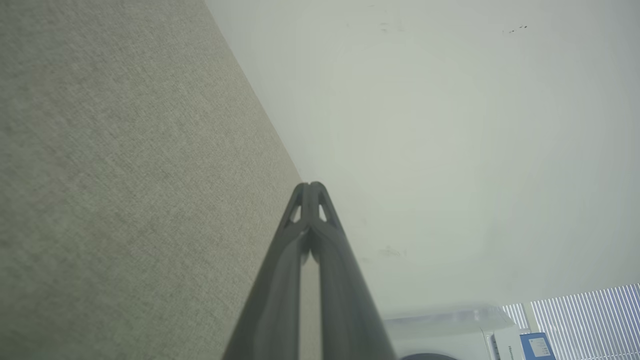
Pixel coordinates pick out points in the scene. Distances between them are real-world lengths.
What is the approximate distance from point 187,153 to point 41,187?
0.103 metres

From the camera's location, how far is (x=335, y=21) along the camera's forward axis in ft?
1.651

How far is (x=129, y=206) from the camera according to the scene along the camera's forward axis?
0.157 metres

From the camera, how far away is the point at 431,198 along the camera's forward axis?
0.752 meters

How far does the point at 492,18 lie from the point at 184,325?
69.0 centimetres

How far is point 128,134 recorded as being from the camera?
0.169 metres

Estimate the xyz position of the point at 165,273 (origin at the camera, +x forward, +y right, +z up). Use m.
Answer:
(0.167, -0.105, -0.071)

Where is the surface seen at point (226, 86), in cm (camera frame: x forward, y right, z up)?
(31.8, -11.9, 10.9)

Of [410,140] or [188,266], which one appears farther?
[410,140]

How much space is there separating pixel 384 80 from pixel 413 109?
0.348 feet

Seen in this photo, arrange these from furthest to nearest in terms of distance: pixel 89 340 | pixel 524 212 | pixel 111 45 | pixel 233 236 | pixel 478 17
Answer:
pixel 524 212
pixel 478 17
pixel 233 236
pixel 111 45
pixel 89 340

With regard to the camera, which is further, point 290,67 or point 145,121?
point 290,67

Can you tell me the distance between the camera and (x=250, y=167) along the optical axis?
307 millimetres

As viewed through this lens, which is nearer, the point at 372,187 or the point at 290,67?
the point at 290,67

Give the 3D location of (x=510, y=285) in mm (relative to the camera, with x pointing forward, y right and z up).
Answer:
(895, 726, -435)

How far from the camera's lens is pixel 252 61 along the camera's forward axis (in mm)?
554

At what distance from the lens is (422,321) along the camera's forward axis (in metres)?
1.136

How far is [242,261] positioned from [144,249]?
10.0 centimetres

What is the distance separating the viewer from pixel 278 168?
0.391 metres

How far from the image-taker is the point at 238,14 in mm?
505

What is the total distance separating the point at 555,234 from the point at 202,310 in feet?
3.372

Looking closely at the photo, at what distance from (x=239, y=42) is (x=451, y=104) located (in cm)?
51.2

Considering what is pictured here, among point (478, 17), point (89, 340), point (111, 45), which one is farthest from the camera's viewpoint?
point (478, 17)
